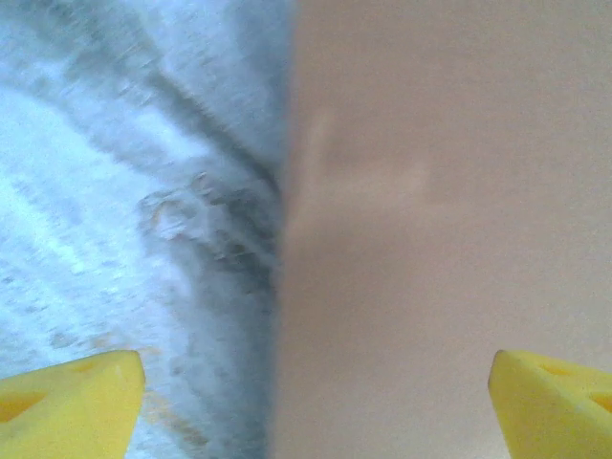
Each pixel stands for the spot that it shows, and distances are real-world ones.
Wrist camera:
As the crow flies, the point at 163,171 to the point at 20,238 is 5.8 centimetres.
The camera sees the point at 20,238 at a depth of 12.7 centimetres.
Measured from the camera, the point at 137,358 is 9.2 centimetres away.
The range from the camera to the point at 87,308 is 13.8 centimetres.
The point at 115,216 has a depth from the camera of 14.8 centimetres.
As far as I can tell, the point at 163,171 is 16.3 centimetres from the camera.
